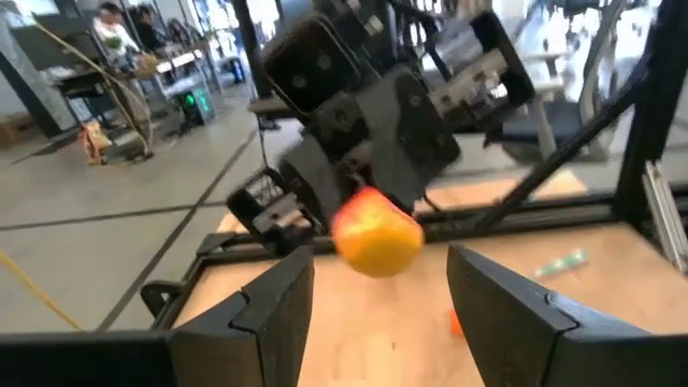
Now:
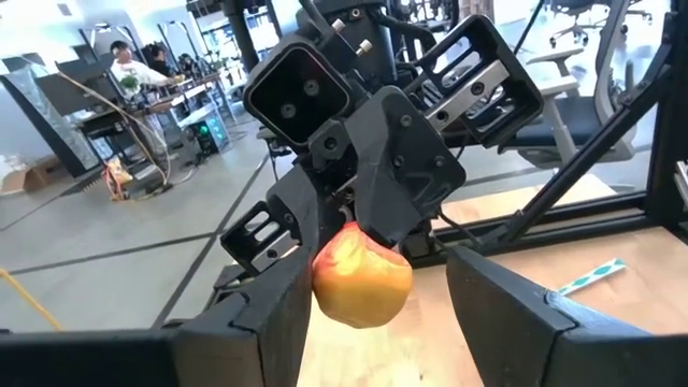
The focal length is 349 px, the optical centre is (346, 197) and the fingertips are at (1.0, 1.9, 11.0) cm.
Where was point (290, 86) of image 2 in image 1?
[304, 58]
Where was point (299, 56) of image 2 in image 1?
[316, 30]
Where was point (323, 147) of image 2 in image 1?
[333, 119]
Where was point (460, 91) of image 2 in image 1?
[462, 77]
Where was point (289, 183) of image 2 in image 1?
[301, 149]
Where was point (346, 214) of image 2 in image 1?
[358, 180]
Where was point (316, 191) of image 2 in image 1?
[327, 159]
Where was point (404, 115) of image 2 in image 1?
[413, 95]
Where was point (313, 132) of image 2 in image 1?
[321, 104]
